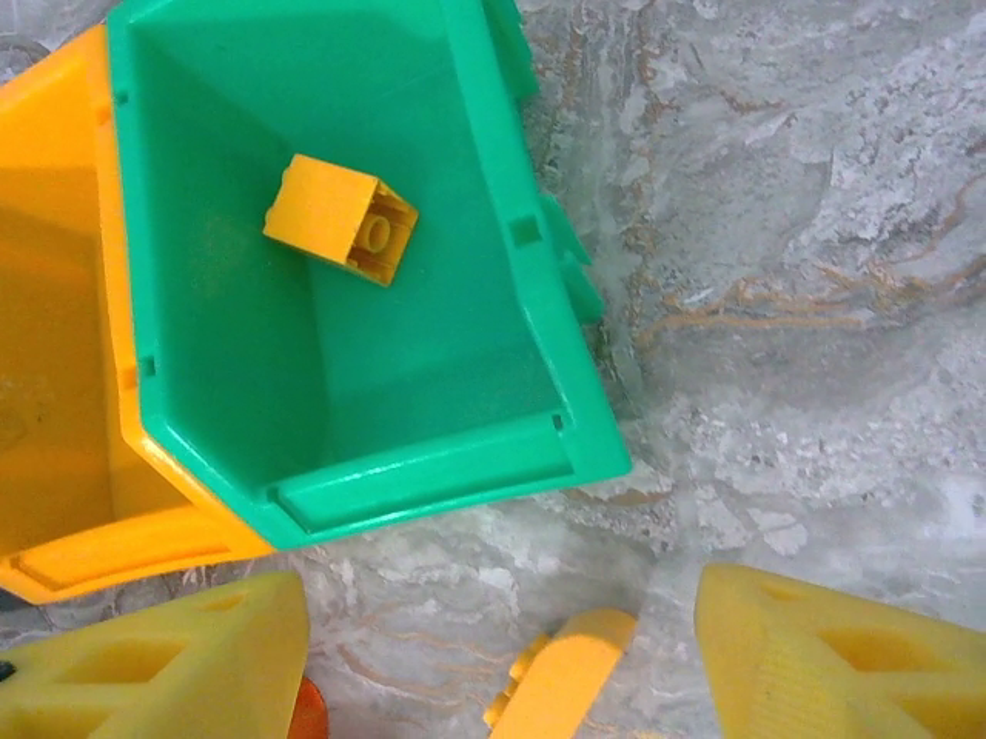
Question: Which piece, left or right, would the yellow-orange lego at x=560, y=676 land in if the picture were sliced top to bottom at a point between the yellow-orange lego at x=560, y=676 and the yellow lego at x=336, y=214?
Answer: Right.

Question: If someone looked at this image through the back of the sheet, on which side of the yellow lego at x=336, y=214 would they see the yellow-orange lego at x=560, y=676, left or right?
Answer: Left.

